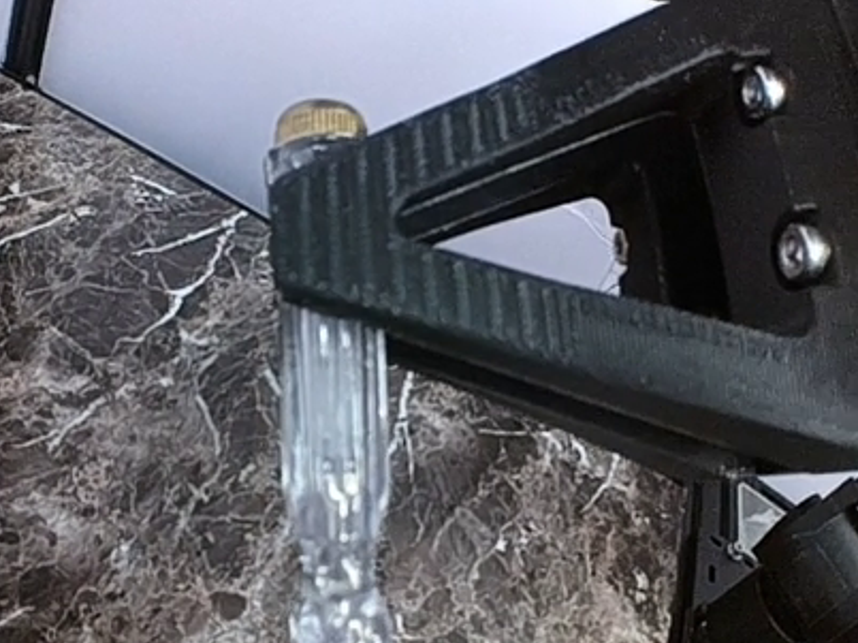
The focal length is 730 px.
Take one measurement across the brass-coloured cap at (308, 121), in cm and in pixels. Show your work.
Actual size ≈ 1.2 cm
Edges: (278, 125), (361, 116)
Size in the image = √((361 − 278)² + (125 − 116)²) = 83 px
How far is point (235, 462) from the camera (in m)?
0.392
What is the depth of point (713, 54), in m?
0.076
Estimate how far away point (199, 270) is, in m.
0.497
